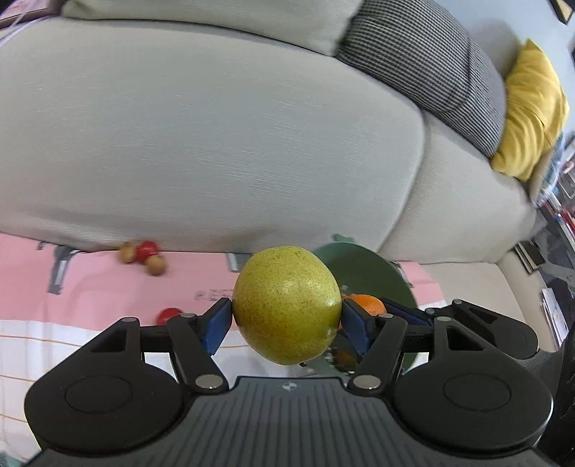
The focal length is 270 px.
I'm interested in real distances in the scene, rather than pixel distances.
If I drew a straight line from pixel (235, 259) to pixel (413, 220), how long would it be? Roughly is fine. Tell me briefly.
34 centimetres
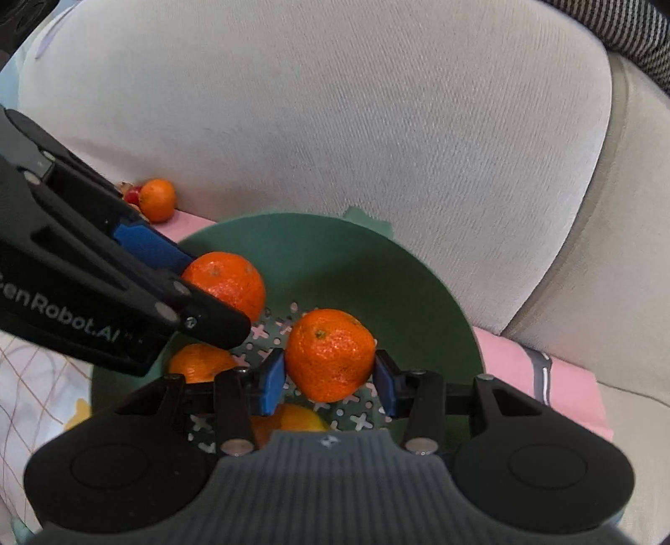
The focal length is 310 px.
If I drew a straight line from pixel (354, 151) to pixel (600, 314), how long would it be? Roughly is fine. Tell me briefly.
27 centimetres
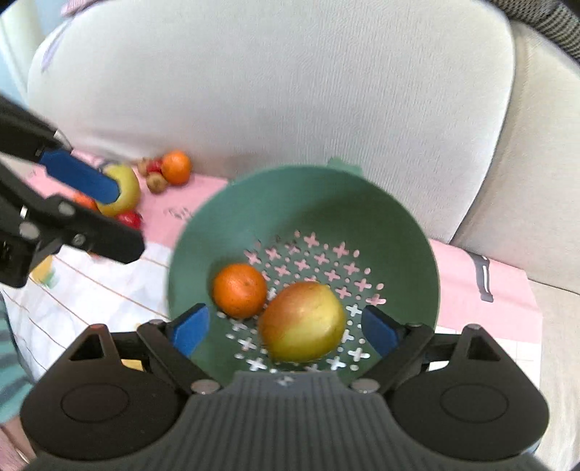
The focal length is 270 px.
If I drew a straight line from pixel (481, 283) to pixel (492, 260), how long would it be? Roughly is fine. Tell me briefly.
6 centimetres
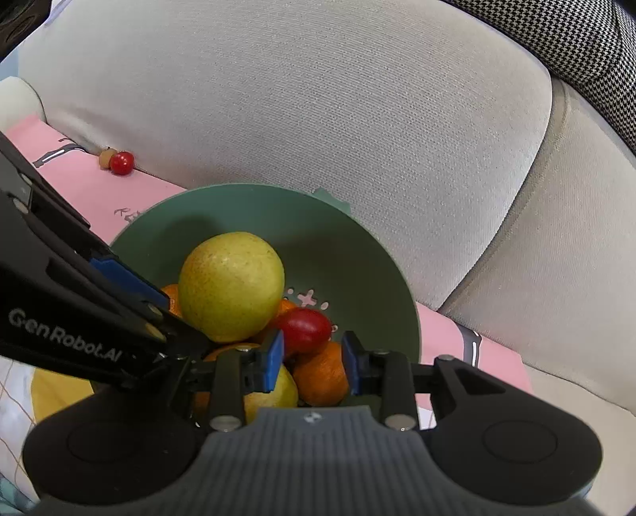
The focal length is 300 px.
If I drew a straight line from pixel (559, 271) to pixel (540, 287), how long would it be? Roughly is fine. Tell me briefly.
3 centimetres
